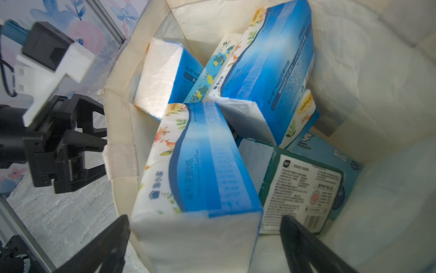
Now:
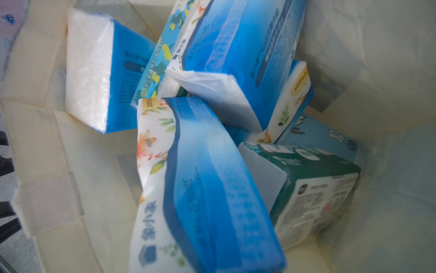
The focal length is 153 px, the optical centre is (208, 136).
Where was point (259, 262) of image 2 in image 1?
on the gripper
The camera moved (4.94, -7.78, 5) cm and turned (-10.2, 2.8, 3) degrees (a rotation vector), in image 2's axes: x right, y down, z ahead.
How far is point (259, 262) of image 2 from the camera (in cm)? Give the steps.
In image 1: it moves with the camera, so can't triangulate
Depth by eye: about 5.0 cm
